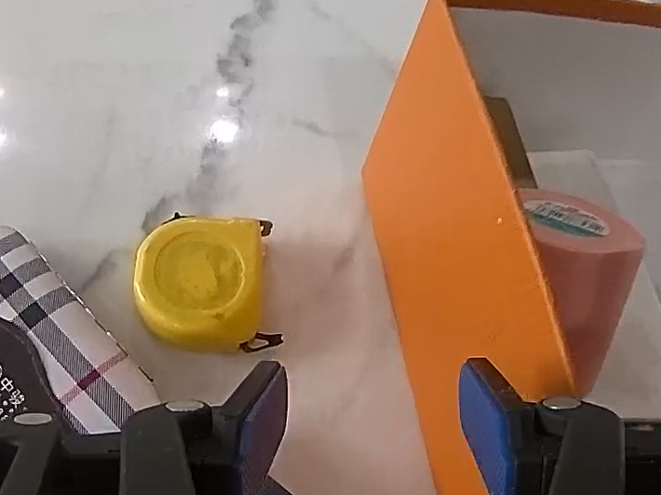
**Question:** Given the location of the yellow tape measure near (x=198, y=284), what camera-frame translation (left/right, up/down, forward/back) would bring the plaid-and-black case near (x=27, y=324) to it?
**Answer:** right 6.0 cm, up 1.4 cm, forward 2.8 cm

**Question:** Would the yellow tape measure be too wide for fingers opened to 10 cm?
**Answer:** no

**Question:** For horizontal centring in the photo, must the orange box near (x=446, y=231) travel left or right?
**Answer:** left

**Question:** Image-space vertical direction needed to move the plaid-and-black case near (x=27, y=324) onto the orange box near (x=446, y=231): up or down?
**Answer:** up

